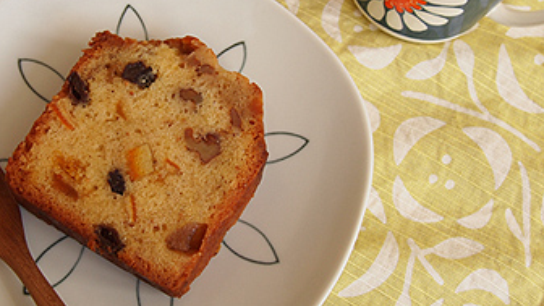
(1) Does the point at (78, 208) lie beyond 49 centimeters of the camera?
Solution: no
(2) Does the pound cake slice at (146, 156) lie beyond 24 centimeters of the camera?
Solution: yes
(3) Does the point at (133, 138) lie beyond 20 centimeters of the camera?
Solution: yes
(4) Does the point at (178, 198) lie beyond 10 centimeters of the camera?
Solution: yes
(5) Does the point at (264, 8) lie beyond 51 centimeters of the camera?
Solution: no
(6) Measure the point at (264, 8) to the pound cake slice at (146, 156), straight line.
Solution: approximately 76 millimeters
